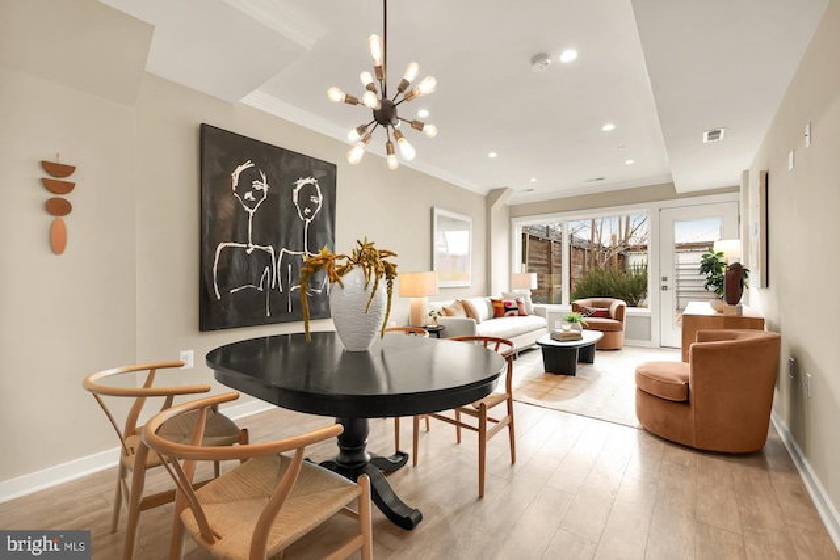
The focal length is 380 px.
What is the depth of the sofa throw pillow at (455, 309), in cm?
494.9
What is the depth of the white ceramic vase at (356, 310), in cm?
178.7
